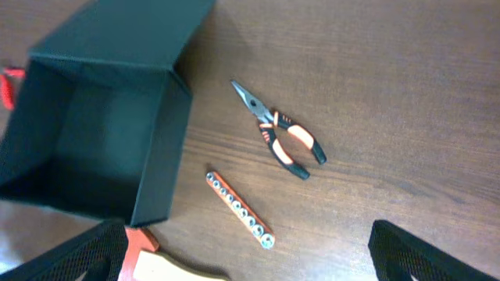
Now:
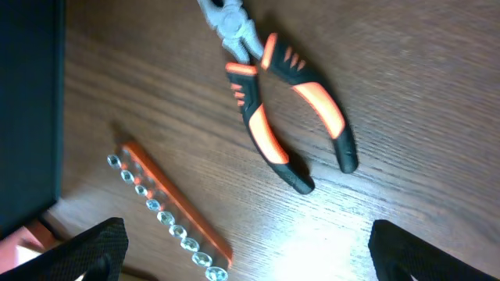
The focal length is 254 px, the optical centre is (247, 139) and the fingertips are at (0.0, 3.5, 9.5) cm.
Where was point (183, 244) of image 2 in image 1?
[246, 221]
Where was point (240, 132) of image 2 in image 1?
[268, 157]
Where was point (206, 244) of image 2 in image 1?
[258, 223]
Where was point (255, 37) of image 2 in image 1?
[269, 114]
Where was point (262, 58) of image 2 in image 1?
[273, 120]
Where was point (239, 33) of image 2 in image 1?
[263, 113]
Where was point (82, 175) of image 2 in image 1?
[184, 198]
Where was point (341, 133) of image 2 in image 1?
[313, 144]
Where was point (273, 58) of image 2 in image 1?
[278, 119]
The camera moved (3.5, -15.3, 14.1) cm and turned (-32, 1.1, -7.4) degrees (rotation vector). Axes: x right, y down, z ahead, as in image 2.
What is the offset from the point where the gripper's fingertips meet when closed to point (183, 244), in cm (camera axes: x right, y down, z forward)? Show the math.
In image 1: (246, 221)
Lens distortion: small
With the camera's turn undone = (246, 221) rotated by (32, -1.1, 7.4) degrees = (240, 74)
Disparity in y = 74 - 244 = -170 px
Pixels from centre = 74 - 139 = -65 px
Depth = (focal length · move down - pixels from centre · move ahead) / disparity = (254 · (-15.3) - (-65) · 14.1) / (-170) = (-3886.2 - (-916.5)) / (-170) = -2969.7 / (-170) = 17.5 cm
Right of the camera = (x - centre x) · depth / focal length = (183 - 247) · 17.5 / 254 = -4.4 cm
Down from the camera = (y - centre y) · depth / focal length = (244 - 139) · 17.5 / 254 = 7.2 cm
From the fingertips = (right, down, depth) - fingertips = (-4.4, 7.2, 17.5) - (0.0, 3.5, 9.5) = (-4.4, 3.7, 8.0) cm
Between the fingers? no
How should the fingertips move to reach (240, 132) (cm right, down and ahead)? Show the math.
In image 1: (268, 157)
Lens distortion: small
With the camera's turn undone = (268, 157) rotated by (32, -1.1, 7.4) degrees = (273, 8)
Disparity in y = 8 - 132 = -124 px
Pixels from centre = 8 - 139 = -131 px
Depth = (focal length · move down - pixels from centre · move ahead) / disparity = (254 · (-15.3) - (-131) · 14.1) / (-124) = (-3886.2 - (-1847.1)) / (-124) = -2039.1 / (-124) = 16.4 cm
Right of the camera = (x - centre x) · depth / focal length = (240 - 247) · 16.4 / 254 = -0.5 cm
Down from the camera = (y - centre y) · depth / focal length = (132 - 139) · 16.4 / 254 = -0.5 cm
From the fingertips = (right, down, depth) - fingertips = (-0.5, -0.5, 16.4) - (0.0, 3.5, 9.5) = (-0.5, -4.0, 6.9) cm
Between the fingers? no
